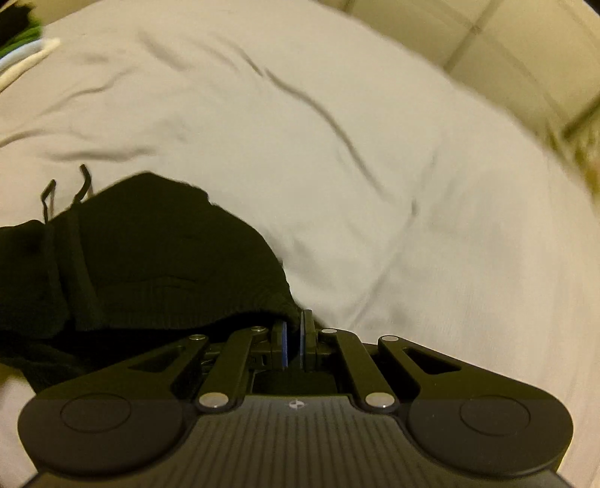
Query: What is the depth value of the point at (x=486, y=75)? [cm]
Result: approx. 103.0 centimeters
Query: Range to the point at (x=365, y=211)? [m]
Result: approx. 0.368 meters
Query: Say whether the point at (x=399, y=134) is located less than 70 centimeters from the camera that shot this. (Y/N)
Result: Y
